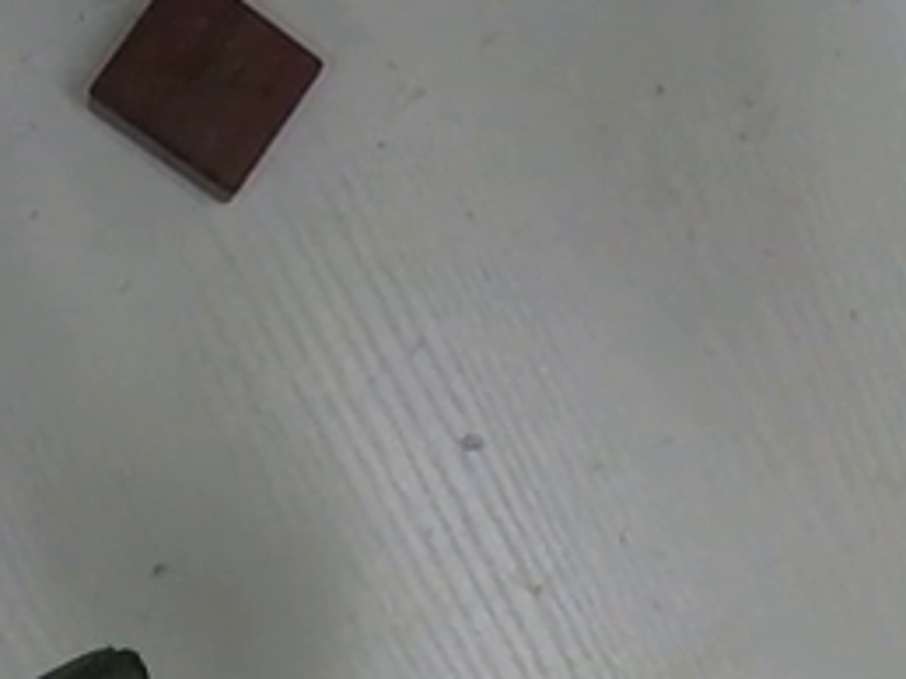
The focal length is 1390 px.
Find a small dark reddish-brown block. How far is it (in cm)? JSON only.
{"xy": [204, 82], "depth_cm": 23.9}
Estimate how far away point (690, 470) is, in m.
0.290
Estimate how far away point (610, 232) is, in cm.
28.1
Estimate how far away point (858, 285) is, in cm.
30.2
